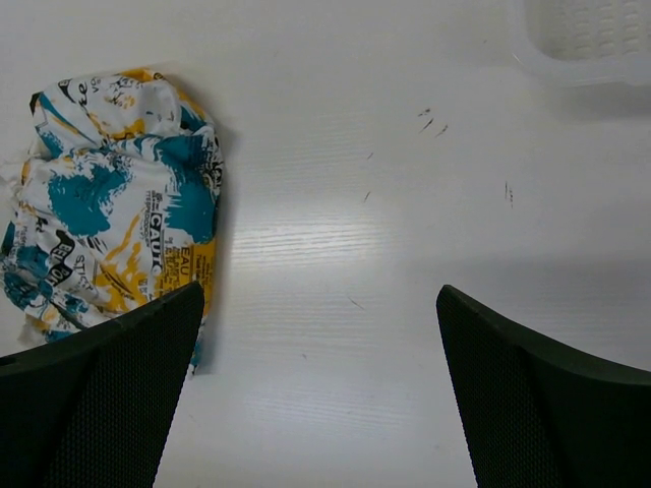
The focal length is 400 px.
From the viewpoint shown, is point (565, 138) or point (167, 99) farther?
point (167, 99)

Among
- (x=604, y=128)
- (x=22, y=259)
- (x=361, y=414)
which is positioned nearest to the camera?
(x=604, y=128)

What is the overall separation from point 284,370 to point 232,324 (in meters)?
0.069

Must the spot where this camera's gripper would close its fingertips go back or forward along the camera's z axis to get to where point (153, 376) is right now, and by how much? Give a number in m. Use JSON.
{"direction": "back", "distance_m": 0.040}

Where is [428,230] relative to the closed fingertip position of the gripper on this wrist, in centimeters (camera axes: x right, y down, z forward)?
(8.7, -2.8, 19.5)

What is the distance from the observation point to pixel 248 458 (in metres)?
0.397

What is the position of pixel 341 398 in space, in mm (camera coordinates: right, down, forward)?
(6, 145, 368)

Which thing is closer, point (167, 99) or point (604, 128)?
point (604, 128)

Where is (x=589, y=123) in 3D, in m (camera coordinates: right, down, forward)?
(0.198, -0.092, 0.307)

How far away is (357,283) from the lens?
36.2 cm

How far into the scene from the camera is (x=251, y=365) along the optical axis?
39.4 cm

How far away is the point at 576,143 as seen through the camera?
31.0 cm

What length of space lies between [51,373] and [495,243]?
317 mm

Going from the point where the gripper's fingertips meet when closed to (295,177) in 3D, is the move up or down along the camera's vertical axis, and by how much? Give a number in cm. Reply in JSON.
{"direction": "up", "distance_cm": 7.9}

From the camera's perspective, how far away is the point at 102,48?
44.3 centimetres

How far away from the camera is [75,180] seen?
0.386 metres

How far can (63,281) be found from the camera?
42.1 centimetres

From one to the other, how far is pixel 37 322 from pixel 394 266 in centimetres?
39.6

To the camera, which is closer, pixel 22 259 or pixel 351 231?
pixel 351 231

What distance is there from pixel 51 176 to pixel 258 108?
220mm

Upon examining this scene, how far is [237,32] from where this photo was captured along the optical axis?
0.394 meters

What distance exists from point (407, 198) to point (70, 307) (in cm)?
36.3

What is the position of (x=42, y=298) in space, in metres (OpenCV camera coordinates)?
(-0.315, 0.062, 0.425)

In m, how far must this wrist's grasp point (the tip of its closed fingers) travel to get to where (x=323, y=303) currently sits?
0.226

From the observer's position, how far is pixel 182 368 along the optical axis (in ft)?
0.428

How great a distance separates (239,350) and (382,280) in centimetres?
16.2

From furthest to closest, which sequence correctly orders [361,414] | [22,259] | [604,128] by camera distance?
[22,259] → [361,414] → [604,128]
